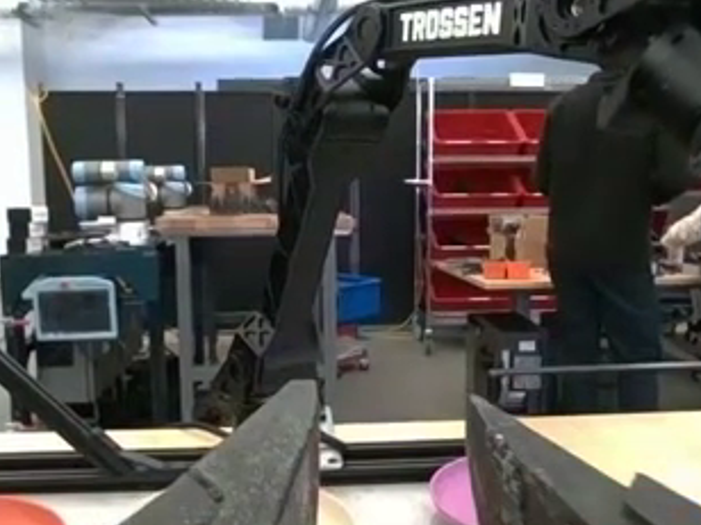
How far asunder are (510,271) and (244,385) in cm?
251.1

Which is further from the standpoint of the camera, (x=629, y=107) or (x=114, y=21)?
(x=114, y=21)

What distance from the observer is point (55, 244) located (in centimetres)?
270.4

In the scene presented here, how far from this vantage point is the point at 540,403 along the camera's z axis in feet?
9.25

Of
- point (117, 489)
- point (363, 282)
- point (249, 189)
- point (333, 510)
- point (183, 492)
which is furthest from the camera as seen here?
point (363, 282)

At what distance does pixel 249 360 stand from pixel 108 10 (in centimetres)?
464.8

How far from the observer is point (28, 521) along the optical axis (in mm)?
584

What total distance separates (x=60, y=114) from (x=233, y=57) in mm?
1361

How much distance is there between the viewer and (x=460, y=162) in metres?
3.95

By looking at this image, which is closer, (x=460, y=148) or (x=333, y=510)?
(x=333, y=510)

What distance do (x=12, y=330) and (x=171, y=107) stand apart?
1756 millimetres

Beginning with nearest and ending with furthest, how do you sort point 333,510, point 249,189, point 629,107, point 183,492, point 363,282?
1. point 183,492
2. point 629,107
3. point 333,510
4. point 249,189
5. point 363,282

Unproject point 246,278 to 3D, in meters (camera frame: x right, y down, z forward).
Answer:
(-0.488, 0.075, 3.410)

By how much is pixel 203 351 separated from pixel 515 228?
1.44 meters

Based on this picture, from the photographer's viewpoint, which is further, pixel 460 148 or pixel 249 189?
pixel 460 148

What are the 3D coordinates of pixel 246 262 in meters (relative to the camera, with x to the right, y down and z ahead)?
(-0.485, 0.001, 3.389)

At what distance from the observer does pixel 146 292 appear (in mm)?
2643

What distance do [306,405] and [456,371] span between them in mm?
3676

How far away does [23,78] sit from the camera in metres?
4.74

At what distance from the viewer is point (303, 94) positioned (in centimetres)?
58.5

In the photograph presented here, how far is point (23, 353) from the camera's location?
8.605ft

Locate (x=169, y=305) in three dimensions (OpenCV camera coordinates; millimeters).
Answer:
(-720, 171, 2876)

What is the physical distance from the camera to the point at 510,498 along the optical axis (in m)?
0.09
